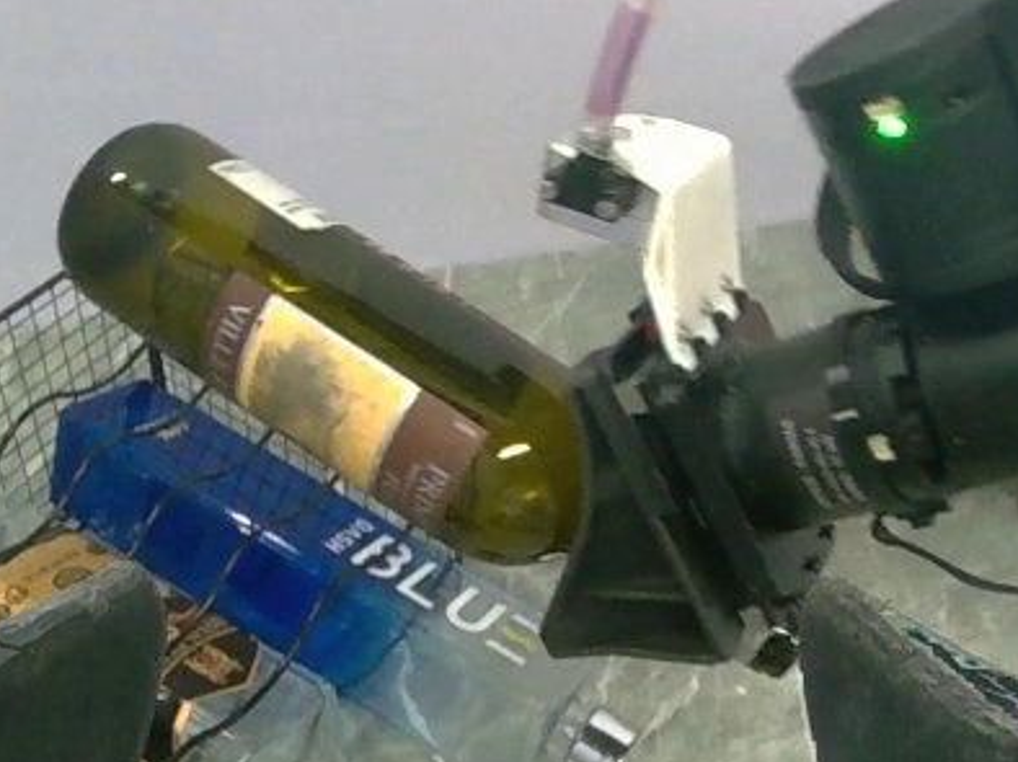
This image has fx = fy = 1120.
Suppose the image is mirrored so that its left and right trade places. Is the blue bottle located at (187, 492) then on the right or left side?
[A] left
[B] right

B

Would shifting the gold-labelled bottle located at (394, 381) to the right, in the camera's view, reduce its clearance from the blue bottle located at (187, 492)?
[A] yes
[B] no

B

